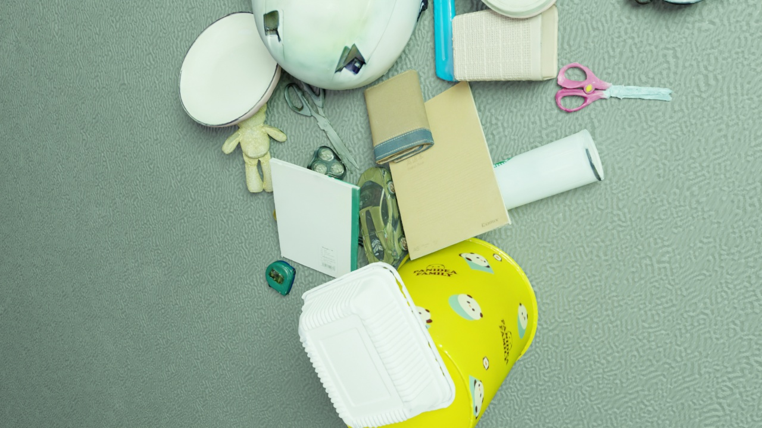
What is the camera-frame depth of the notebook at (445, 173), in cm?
74.3
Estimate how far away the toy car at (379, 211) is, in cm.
82.1
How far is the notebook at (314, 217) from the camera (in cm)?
86.4
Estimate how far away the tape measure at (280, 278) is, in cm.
96.6
